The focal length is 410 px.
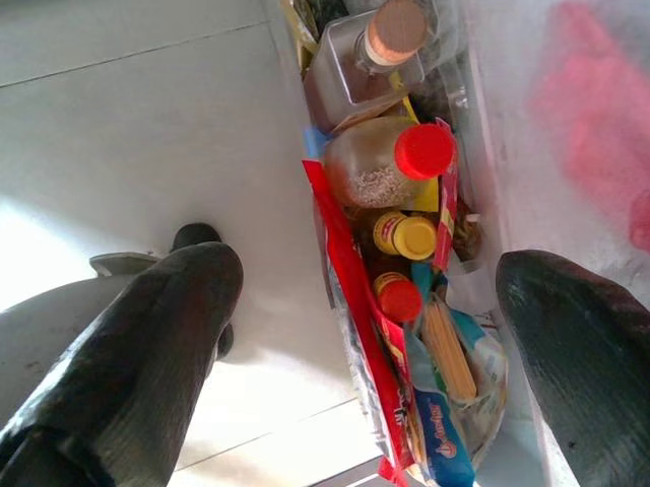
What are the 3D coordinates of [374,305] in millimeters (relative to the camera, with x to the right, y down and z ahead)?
(35, 49, 295)

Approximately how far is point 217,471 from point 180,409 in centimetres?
73.8

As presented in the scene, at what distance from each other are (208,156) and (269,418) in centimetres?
44.4

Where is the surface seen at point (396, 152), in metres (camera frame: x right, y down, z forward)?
(0.045, -0.054, 0.257)

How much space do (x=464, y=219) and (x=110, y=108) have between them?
0.519 metres

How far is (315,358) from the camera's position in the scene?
69.5 cm

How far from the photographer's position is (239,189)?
636mm

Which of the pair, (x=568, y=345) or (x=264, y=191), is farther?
(x=264, y=191)

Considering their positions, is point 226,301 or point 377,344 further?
point 377,344

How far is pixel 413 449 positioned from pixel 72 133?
1.952 feet

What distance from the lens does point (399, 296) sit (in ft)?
0.939

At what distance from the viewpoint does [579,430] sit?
7.2 cm

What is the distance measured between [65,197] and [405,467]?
1.866 feet

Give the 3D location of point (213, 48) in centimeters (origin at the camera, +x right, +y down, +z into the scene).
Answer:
(-16.5, -28.2, 60.6)

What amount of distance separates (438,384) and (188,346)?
29.1 cm

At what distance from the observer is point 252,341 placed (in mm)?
673

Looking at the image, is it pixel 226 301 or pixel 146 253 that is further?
pixel 146 253

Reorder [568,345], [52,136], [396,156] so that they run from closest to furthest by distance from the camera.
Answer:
[568,345]
[396,156]
[52,136]

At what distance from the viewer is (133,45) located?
58.6cm

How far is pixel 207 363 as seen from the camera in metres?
0.081

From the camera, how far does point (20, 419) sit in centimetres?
5.5

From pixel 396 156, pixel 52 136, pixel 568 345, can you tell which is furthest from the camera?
pixel 52 136

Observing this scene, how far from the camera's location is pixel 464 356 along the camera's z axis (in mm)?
339
